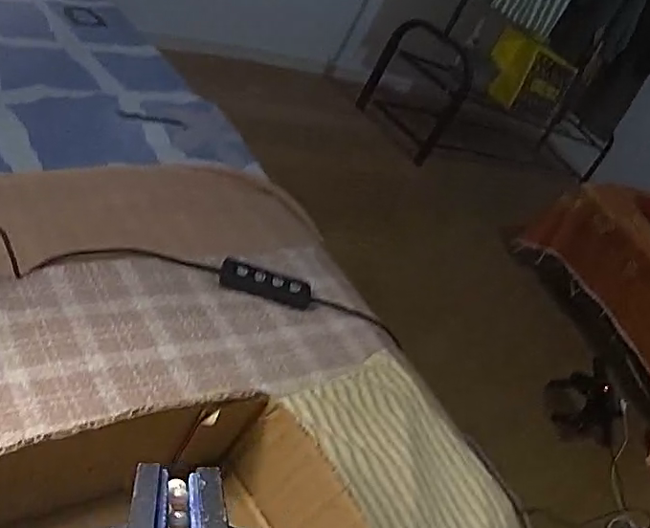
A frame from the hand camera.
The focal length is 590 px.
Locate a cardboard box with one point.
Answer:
column 325, row 496
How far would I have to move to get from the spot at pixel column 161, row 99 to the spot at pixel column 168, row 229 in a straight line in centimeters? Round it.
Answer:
28 centimeters
